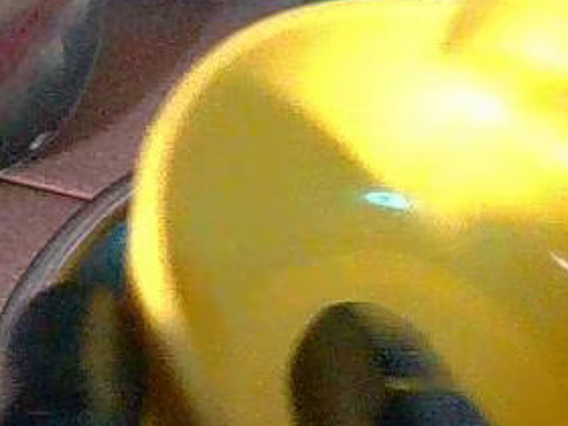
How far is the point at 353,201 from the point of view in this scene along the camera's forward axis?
0.526 ft

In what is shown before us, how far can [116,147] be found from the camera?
19.6 centimetres

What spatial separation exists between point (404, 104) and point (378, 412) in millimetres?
89

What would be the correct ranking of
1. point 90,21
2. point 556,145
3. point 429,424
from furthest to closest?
1. point 90,21
2. point 556,145
3. point 429,424

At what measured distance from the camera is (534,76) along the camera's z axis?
0.162 metres

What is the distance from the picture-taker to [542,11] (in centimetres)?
15.8

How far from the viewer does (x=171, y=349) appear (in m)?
0.087

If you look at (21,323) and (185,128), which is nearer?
(21,323)

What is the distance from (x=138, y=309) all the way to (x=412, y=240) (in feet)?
0.276

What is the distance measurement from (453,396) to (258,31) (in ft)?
0.240

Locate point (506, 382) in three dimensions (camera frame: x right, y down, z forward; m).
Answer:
(0.041, 0.032, 0.157)

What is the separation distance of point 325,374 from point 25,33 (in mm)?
135

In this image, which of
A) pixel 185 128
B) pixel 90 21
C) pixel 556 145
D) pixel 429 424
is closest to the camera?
pixel 429 424

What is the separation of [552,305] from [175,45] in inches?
4.80

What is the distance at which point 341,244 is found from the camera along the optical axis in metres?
0.159

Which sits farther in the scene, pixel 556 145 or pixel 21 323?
pixel 556 145

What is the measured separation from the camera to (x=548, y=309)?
0.536 feet

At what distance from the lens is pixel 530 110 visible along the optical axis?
6.44 inches

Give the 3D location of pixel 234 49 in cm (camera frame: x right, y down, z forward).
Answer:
(-0.8, -2.5, 12.9)

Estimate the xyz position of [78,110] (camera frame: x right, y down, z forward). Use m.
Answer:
(-0.050, -0.025, 0.200)

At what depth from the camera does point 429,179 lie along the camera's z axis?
0.543ft

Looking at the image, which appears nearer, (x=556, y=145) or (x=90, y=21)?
(x=556, y=145)

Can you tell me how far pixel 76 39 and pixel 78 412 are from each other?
0.150 metres
